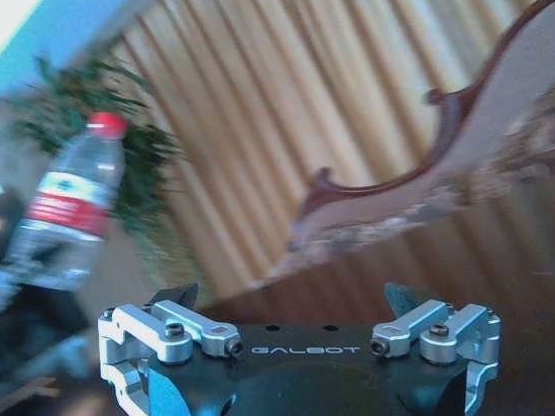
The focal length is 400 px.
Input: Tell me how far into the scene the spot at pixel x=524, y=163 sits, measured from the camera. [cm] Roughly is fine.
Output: Around 124 centimeters.
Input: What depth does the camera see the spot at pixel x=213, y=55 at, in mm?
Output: Estimated at 2434 millimeters.
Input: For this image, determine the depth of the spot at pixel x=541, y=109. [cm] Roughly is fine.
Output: About 122 centimeters from the camera.
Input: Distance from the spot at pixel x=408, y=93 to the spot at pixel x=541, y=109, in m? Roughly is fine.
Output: I get 0.91 meters.
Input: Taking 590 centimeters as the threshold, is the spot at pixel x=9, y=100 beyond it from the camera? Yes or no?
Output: No
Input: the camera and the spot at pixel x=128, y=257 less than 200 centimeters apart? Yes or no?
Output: No
